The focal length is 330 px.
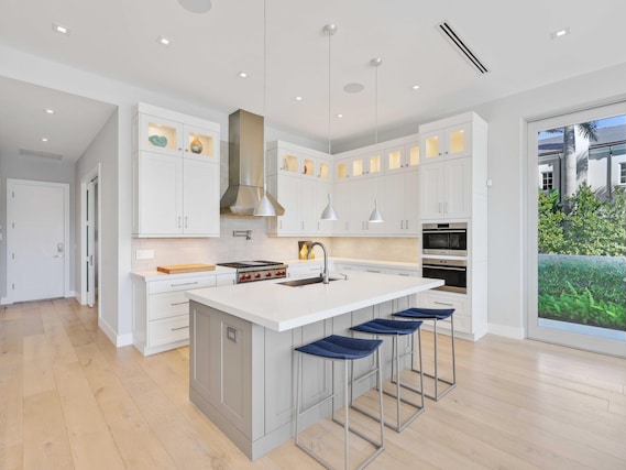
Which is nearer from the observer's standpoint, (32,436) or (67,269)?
(32,436)

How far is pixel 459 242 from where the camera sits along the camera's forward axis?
4.15 metres

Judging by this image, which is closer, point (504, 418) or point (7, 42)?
point (504, 418)

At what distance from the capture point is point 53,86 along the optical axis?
3.19m

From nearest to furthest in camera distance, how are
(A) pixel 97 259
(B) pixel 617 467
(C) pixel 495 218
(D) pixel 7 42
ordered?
(B) pixel 617 467, (D) pixel 7 42, (C) pixel 495 218, (A) pixel 97 259

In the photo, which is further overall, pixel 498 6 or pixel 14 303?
pixel 14 303

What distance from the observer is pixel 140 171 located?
359 centimetres

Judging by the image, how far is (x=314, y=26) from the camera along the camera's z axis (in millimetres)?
2745

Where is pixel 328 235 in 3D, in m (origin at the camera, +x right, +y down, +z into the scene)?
(0.27, 0.00, 5.89)

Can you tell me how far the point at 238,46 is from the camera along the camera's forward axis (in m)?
3.01

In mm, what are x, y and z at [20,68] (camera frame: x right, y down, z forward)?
(-2805, -1591, 3006)

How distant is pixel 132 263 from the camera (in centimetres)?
378

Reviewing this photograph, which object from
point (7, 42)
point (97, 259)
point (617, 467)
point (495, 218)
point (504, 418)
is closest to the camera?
point (617, 467)

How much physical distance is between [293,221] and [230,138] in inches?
63.5

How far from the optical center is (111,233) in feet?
12.8

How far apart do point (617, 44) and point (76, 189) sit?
8.29 metres

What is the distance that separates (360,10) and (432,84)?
65.5 inches

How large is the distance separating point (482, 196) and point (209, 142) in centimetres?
356

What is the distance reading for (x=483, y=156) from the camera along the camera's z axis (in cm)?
429

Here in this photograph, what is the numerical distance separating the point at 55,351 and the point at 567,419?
15.7 ft

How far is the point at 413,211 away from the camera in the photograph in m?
4.85

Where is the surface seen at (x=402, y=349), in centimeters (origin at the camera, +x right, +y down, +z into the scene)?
(85, 110, 318)

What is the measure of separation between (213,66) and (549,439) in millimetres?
4156
